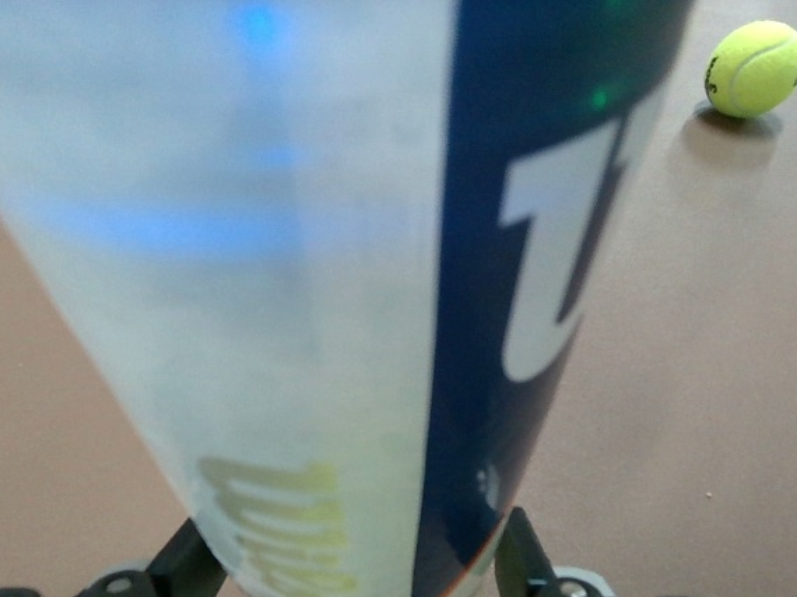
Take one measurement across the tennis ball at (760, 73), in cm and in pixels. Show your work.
Actual size ≈ 6.5 cm
Opposite edges: (724, 38), (785, 98)
Size in pixels = √((785 - 724)² + (98 - 38)²) = 86 px
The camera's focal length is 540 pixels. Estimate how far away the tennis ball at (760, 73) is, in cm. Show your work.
Distance from the camera = focal length · actual size / size in pixels = 540 · 6.5 / 86 = 40.8 cm
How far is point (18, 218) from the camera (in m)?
0.06
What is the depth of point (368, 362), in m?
0.07
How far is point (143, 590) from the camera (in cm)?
10.8
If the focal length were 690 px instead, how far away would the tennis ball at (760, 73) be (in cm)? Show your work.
Distance from the camera = focal length · actual size / size in pixels = 690 · 6.5 / 86 = 52.2 cm
